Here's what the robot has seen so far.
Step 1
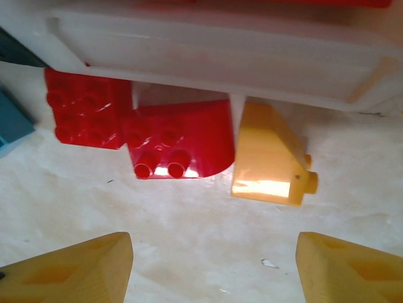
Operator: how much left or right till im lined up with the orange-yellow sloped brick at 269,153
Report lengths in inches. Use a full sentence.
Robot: Measured sideways from the fingers, the position of the orange-yellow sloped brick at 269,153 is 0.8 in to the right.
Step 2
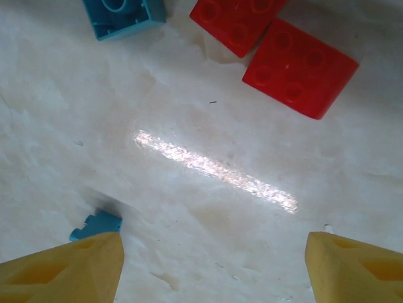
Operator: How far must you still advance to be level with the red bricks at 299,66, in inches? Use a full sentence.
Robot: To be level with the red bricks at 299,66, the gripper must still advance 2.1 in.
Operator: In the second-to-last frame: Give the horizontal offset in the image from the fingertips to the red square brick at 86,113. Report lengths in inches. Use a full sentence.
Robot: Measured sideways from the fingers, the position of the red square brick at 86,113 is 2.2 in to the left.
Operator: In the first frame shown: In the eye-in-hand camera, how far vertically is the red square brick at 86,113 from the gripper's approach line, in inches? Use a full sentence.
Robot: Aligning the fingers with the red square brick at 86,113, as seen in the wrist camera, takes a vertical move of 1.4 in up.
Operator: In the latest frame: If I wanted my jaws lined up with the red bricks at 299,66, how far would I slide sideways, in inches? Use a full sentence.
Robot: In the left-right direction, the red bricks at 299,66 are displaced from the claw by 1.5 in to the right.
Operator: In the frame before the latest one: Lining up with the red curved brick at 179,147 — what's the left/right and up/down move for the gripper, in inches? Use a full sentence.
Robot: For the TCP to aim directly at the red curved brick at 179,147, the required in-plane correction is 0.6 in to the left and 0.8 in up.
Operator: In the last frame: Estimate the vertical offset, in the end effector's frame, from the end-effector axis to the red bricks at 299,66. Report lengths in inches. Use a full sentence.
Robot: In the tool frame, the red bricks at 299,66's up/down displacement from the approach line is 2.1 in up.
